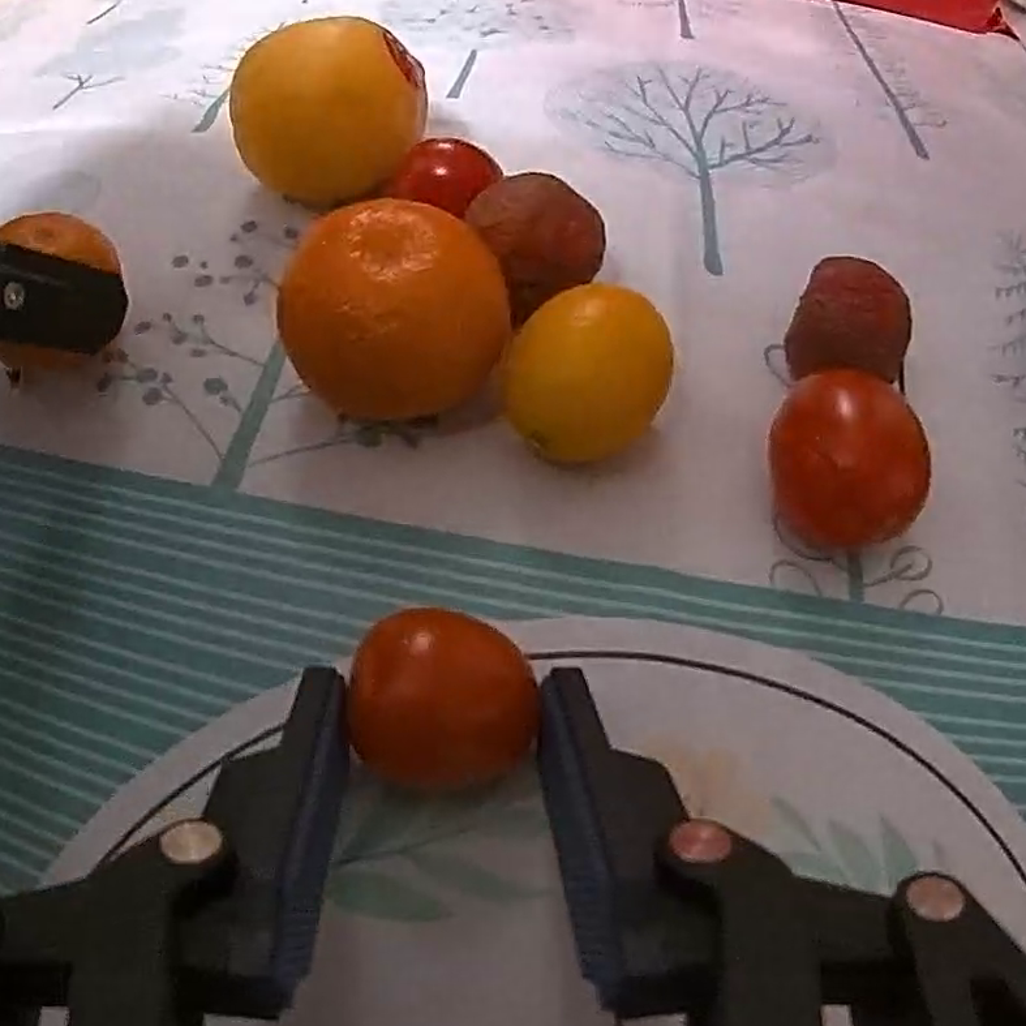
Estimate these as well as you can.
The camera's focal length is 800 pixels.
(1) Would the NumPy slice img[:, :img.shape[1] // 2] include the red tomato @ (846, 436)?
Solution: No
(2) Spin the picture a full turn in its own plane. Which side of the cherry tomato @ (441, 712) is the red tomato @ (846, 436) on then, right or left?
Solution: Right
(3) In image coordinates where y increases downward, which object has the smaller y value: the cherry tomato @ (441, 712) or the red tomato @ (846, 436)?
Solution: The red tomato
(4) If the photo were a map with north at the top, would the red tomato @ (846, 436) be south of the cherry tomato @ (441, 712)?
Solution: No
